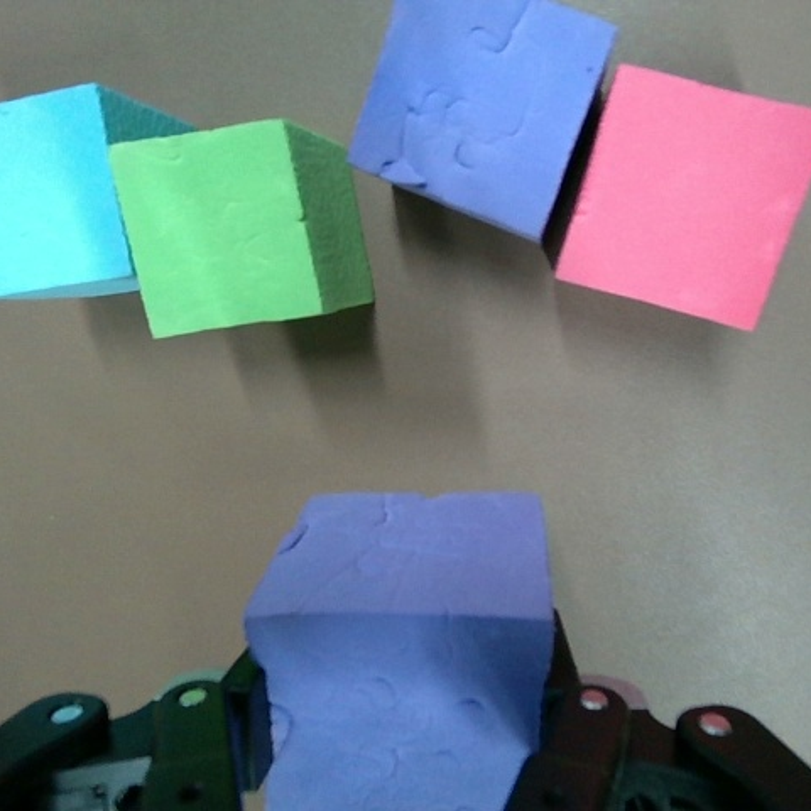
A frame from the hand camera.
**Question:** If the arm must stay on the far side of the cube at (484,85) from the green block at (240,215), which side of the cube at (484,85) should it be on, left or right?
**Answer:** right

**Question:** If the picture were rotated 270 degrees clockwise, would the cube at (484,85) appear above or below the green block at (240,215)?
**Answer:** above

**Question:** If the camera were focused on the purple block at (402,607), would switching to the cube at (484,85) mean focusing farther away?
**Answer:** yes

